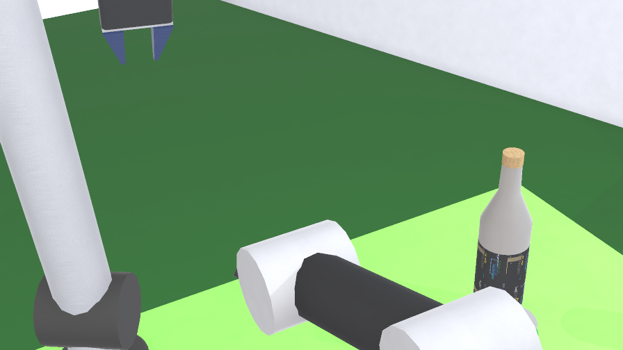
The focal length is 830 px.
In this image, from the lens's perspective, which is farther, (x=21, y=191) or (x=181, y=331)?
(x=181, y=331)

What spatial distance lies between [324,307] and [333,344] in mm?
593

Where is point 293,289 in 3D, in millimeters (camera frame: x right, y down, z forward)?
(-16, 102, 731)

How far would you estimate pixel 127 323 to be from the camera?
1150 mm

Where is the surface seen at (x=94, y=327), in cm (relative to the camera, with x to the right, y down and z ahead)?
(-29.1, 20.5, 111.0)

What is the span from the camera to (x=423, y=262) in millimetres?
1439

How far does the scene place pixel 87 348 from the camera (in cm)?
114.7

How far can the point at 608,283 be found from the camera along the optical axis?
4.511 ft

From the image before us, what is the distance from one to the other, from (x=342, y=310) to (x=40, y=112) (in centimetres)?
44.4

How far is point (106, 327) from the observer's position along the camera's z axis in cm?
110.8

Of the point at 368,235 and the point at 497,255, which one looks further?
the point at 368,235

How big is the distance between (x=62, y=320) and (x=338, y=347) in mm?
414

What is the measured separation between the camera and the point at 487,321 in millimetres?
604

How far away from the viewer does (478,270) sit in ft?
4.125

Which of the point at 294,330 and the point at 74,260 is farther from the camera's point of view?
the point at 294,330

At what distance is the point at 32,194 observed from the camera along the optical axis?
3.229ft

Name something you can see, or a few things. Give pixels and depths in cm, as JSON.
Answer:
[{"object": "bottle", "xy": [505, 232], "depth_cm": 118.8}]

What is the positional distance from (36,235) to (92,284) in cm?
10.5
